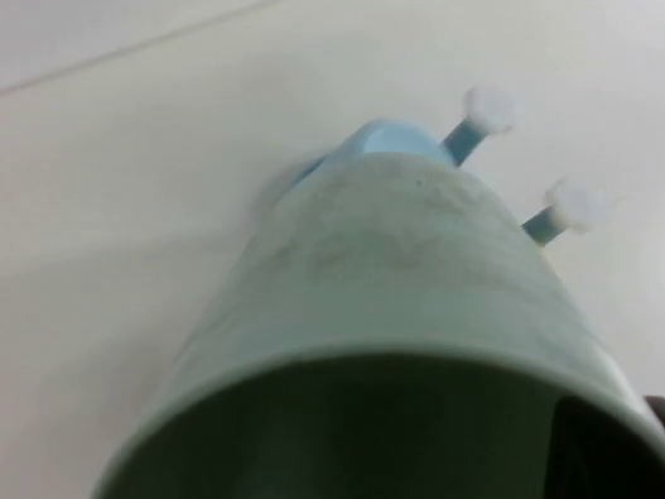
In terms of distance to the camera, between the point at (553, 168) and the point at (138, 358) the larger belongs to the point at (553, 168).
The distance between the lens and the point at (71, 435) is 44.0 cm.
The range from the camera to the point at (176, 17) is 57.6 cm.
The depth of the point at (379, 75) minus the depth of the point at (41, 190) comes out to 13.2 cm.
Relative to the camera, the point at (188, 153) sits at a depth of 54.7 cm.
